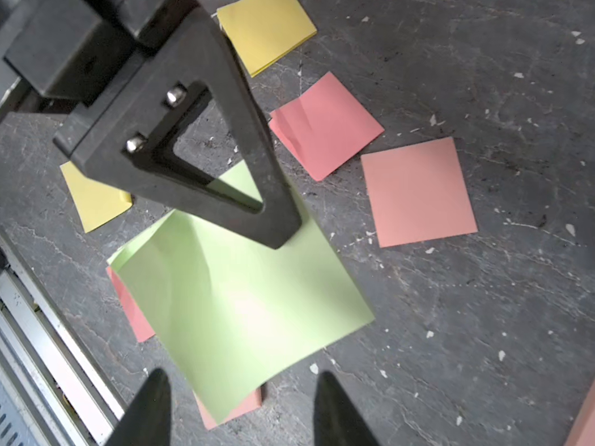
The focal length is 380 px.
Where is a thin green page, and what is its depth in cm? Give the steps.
Location: (241, 304)
Opposite edges: (160, 340), (322, 232)
Span in the image = √((322 − 160)² + (340 − 232)²) = 195 px
Physical span ≈ 7.8 cm
Distance = focal length × physical span / span in the image = 380 × 7.8 / 195 = 15.2 cm
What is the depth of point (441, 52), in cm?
34.6
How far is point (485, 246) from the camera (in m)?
0.310
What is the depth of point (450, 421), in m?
0.295
